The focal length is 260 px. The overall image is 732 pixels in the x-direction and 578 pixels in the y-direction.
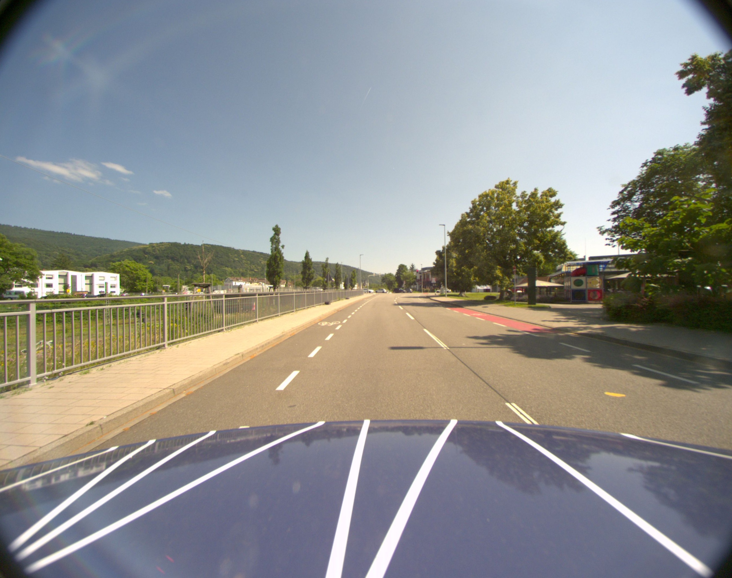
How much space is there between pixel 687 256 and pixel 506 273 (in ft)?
38.0

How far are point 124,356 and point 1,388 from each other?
2.28 metres

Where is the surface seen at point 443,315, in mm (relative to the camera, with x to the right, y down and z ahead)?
(4374, 1390, 14838)

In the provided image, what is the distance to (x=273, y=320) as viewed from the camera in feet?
42.4

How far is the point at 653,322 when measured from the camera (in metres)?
9.15

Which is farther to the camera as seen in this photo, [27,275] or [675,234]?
[27,275]

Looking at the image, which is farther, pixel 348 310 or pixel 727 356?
pixel 348 310

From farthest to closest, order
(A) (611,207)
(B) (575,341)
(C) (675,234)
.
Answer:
(A) (611,207)
(C) (675,234)
(B) (575,341)

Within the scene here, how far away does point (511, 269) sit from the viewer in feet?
75.1

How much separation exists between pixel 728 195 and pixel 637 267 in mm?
4500

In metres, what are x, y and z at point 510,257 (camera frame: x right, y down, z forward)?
(12.16, -2.93, 21.87)

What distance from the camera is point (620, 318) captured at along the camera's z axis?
993cm

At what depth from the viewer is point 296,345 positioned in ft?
25.4

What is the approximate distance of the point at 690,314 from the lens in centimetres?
768

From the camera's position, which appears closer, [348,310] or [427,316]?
[427,316]

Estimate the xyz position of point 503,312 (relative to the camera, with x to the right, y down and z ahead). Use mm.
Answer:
(8570, 1284, 16237)

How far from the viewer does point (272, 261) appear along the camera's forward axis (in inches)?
679

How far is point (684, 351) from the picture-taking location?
593 centimetres

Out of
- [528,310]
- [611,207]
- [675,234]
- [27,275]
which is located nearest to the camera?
[675,234]

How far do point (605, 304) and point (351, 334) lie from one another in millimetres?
10287

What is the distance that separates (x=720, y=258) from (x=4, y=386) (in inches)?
836

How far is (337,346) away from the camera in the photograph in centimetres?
750

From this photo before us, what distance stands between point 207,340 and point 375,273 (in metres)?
70.7
